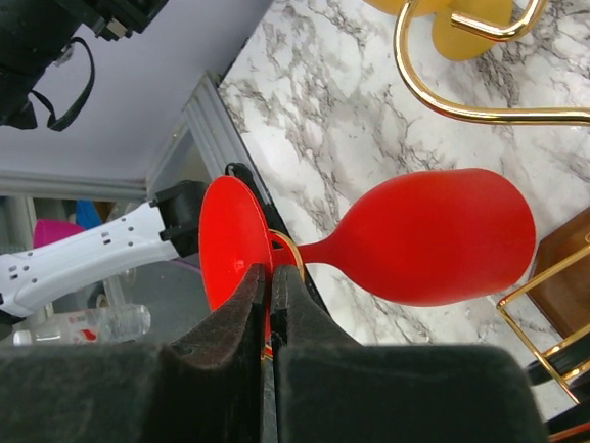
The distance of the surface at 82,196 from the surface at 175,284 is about 25 centimetres.
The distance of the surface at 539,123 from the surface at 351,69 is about 40 centimetres.
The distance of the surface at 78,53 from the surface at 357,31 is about 39 centimetres.
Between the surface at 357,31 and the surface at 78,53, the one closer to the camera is the surface at 357,31.
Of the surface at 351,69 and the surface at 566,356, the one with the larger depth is the surface at 351,69.
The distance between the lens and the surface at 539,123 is 11 centimetres.
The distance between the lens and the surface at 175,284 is 74 centimetres.
